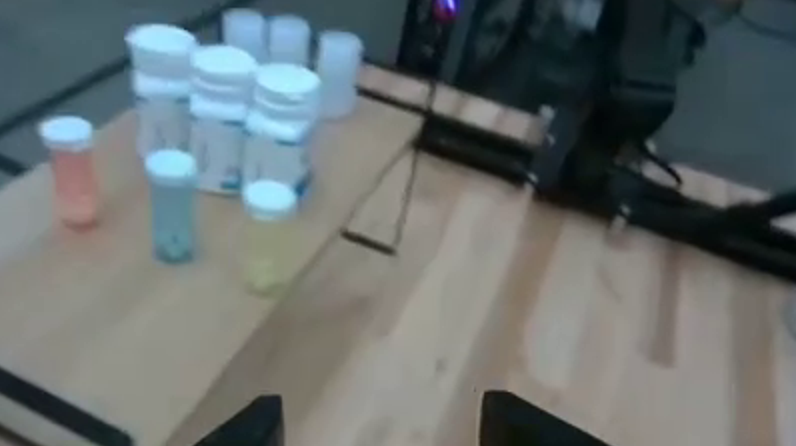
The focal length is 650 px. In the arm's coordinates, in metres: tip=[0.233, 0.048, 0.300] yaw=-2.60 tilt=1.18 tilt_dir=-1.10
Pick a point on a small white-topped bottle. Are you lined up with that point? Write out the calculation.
Small white-topped bottle: at (225, 65)
Where the gripper would land if lowered straight down: below the image
Error right in the image ≈ -0.056 m
Error up in the image ≈ 0.320 m
Image right, in the arm's axes = (cos(yaw), sin(yaw)) = (cos(-2.60), sin(-2.60)) = (-0.857, -0.516)
Image up, in the arm's axes = (-sin(yaw), cos(yaw)) = (0.516, -0.857)
Move = error right × image right + error up × image up = -0.056 × (-0.857, -0.516) + 0.320 × (0.516, -0.857) = (0.213, -0.245) m
Goal = tip + move = (0.233, 0.048) + (0.213, -0.245) = (0.446, -0.197) m
Distance to move = √(0.213² + (-0.245)²) = 0.325 m
Lined up (within 0.02 m)? 0.325 ≥ 0.02, so no
